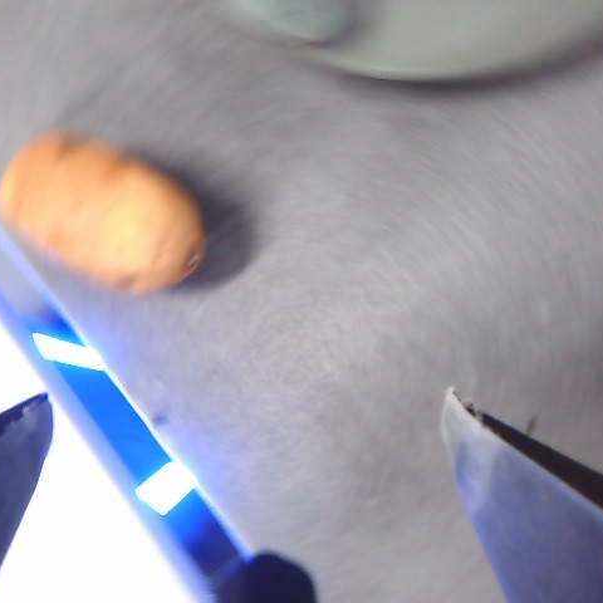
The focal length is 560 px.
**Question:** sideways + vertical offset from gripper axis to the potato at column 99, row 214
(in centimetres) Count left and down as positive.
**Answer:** (6.4, -2.2)

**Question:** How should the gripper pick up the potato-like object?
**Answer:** Grip it gently across its narrower side.

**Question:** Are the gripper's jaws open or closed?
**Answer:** The gripper's jaws are open.

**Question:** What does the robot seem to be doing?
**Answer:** Moving around to handle objects on a table.

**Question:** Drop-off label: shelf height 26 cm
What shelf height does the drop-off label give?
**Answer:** The label gives a shelf height of 26 cm.

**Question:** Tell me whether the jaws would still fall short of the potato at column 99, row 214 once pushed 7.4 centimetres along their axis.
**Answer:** yep

